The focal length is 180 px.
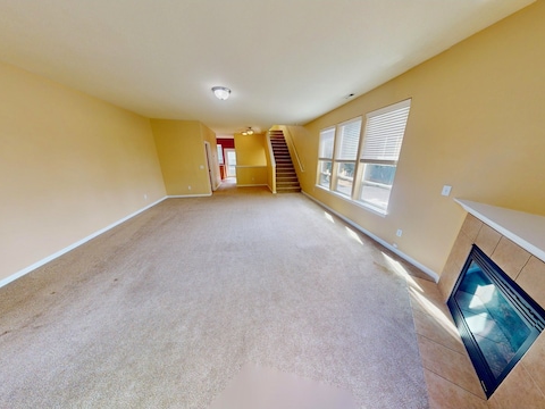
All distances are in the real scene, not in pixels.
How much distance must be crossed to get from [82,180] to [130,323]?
2.85 metres

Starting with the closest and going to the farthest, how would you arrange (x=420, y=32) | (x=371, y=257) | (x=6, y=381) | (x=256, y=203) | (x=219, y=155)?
(x=6, y=381), (x=420, y=32), (x=371, y=257), (x=256, y=203), (x=219, y=155)

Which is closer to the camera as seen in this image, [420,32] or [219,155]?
[420,32]

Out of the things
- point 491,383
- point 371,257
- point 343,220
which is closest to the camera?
point 491,383

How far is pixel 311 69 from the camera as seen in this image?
88.9 inches

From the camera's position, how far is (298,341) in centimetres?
141

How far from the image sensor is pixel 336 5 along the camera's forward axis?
1313 mm

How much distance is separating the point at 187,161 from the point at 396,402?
6164 mm

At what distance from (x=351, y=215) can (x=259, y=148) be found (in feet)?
19.5

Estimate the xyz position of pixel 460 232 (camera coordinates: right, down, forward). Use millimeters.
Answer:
(1934, 283, 1717)

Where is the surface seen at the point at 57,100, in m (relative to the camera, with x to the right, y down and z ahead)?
(-3.14, -1.53, 2.78)

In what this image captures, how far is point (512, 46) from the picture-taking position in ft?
4.38

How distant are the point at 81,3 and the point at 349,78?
275 cm

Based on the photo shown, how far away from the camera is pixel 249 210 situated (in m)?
4.48

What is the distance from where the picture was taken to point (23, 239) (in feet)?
7.78

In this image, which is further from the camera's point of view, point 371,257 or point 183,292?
point 371,257

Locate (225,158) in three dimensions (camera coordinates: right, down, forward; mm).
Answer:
(-2558, -2618, 10258)

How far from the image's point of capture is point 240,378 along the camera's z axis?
1188mm

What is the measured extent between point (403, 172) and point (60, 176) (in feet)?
16.2

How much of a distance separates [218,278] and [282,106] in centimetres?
349

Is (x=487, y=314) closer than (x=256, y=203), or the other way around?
(x=487, y=314)

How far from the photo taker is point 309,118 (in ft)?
15.7

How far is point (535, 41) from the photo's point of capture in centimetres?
123
